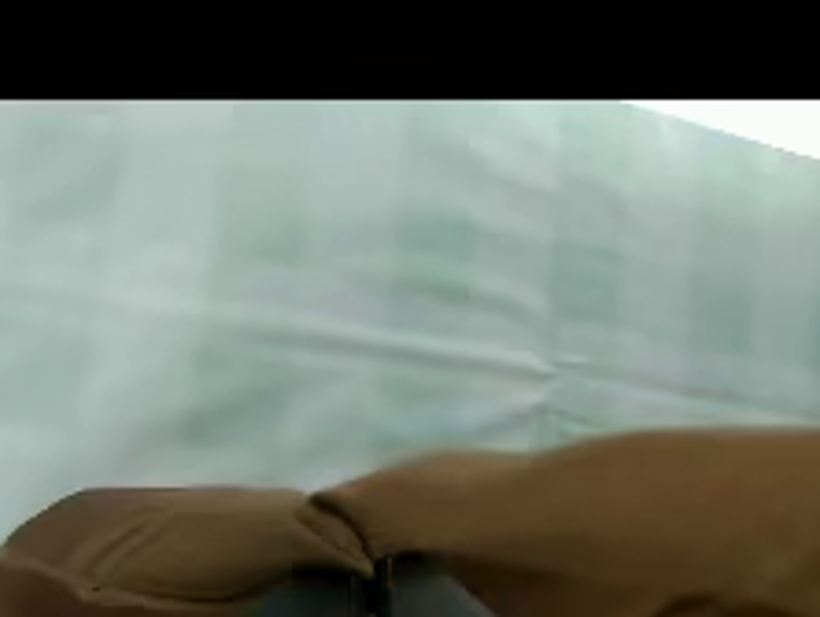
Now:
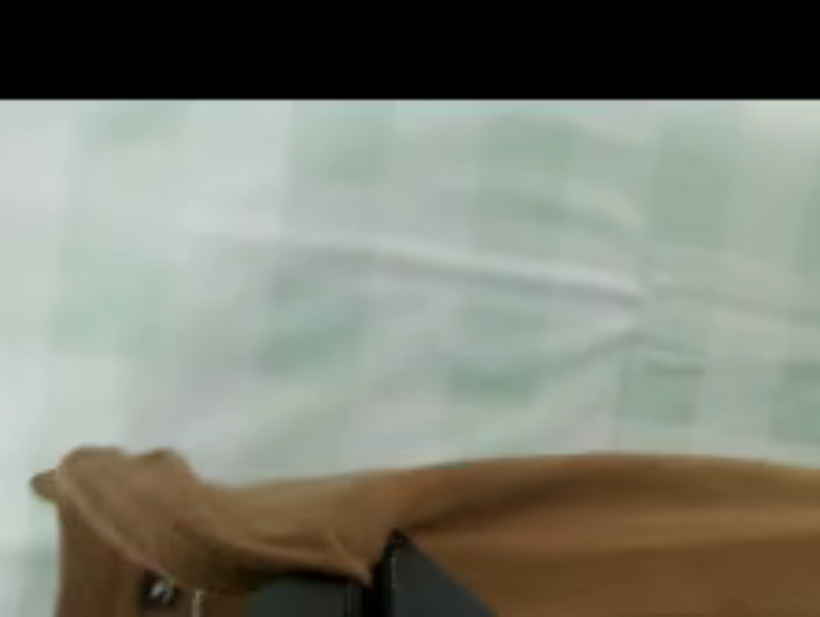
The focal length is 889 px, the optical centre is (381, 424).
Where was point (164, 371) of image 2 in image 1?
[72, 443]
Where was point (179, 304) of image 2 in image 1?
[89, 375]
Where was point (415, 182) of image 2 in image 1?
[326, 260]
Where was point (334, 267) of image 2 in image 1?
[247, 340]
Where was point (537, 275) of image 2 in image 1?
[447, 349]
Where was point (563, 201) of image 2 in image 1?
[468, 280]
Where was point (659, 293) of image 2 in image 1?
[563, 367]
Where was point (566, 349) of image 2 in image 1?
[479, 420]
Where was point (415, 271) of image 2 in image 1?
[328, 344]
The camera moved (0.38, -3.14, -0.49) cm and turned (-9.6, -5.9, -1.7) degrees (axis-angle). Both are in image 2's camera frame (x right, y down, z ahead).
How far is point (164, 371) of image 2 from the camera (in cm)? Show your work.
Match in image 1: (72, 443)
Lens distortion: small
Corrected for the turn = (72, 443) rotated by (9.6, 5.9, 1.7) degrees = (171, 287)
Shift in y = 287 − 371 = -84 px
Pixels from centre = 287 − 424 = -137 px
Depth = (focal length × move down − pixels from centre × move ahead) ÷ shift = (889 × (-3.14) − (-137) × (-0.49)) ÷ (-84) = (-2791.46 − 67.13) ÷ (-84) = -2858.59 ÷ (-84) = 34.0 cm
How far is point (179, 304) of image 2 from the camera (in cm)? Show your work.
Match in image 1: (89, 375)
Lens distortion: small
Corrected for the turn = (89, 375) rotated by (9.6, 5.9, 1.7) degrees = (186, 219)
Shift in y = 219 − 304 = -85 px
Pixels from centre = 219 − 424 = -205 px
Depth = (focal length × move down − pixels from centre × move ahead) ÷ shift = (889 × (-3.14) − (-205) × (-0.49)) ÷ (-85) = (-2791.46 − 100.45) ÷ (-85) = -2891.91 ÷ (-85) = 34.0 cm
